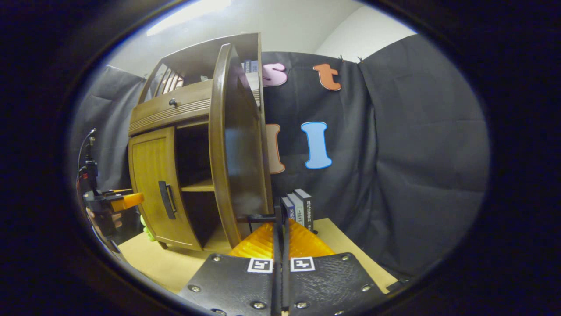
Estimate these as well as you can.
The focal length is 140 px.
closer: the spot at 343,208 or the spot at 271,262 - The spot at 271,262.
which farther the spot at 385,155 or the spot at 173,186 - The spot at 385,155.
viewer distance to the spot at 335,172 - 24.4 inches.
distance from camera to the spot at 302,177 - 24.7 inches.
